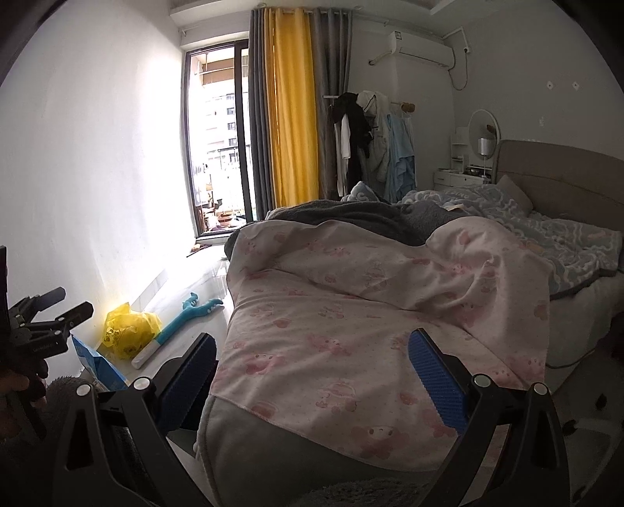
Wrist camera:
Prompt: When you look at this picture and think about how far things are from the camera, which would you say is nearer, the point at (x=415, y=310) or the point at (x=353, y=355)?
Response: the point at (x=353, y=355)

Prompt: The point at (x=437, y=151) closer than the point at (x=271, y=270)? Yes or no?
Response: no

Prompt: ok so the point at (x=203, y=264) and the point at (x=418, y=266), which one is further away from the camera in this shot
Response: the point at (x=203, y=264)

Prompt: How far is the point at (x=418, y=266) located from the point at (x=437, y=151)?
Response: roughly 2.488 m

